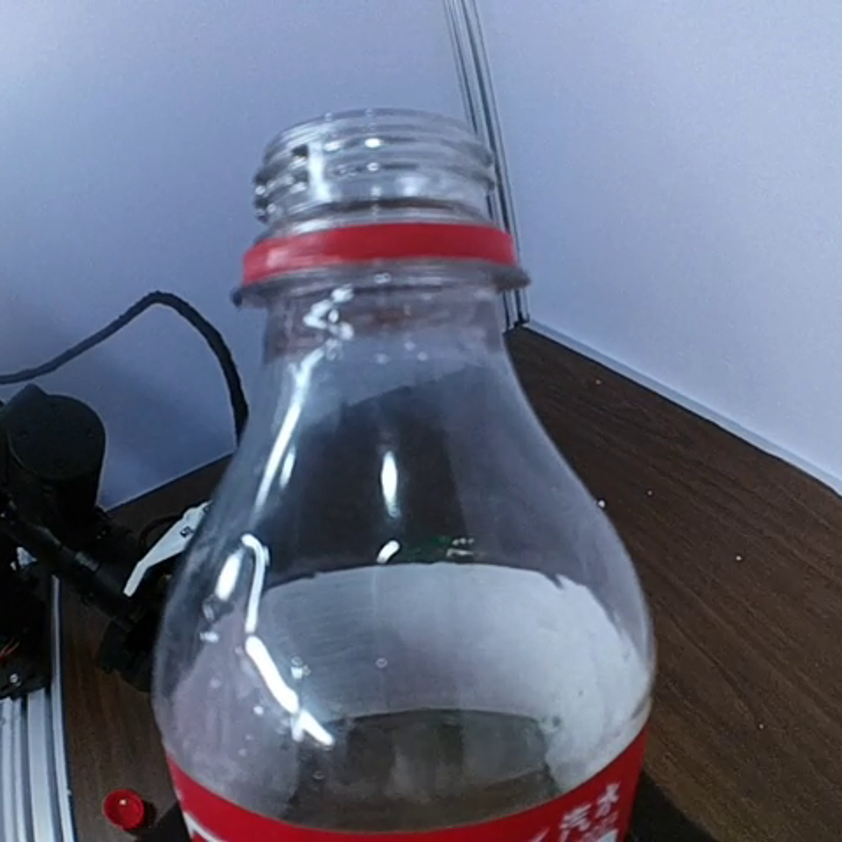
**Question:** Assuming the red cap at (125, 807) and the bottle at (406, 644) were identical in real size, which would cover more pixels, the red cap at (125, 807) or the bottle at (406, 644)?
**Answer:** The bottle.

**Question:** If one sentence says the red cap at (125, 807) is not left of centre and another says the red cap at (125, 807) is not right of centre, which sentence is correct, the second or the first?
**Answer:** The second.

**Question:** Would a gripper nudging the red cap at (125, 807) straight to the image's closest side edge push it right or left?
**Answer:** Left.

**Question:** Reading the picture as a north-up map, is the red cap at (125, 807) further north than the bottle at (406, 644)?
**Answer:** No.

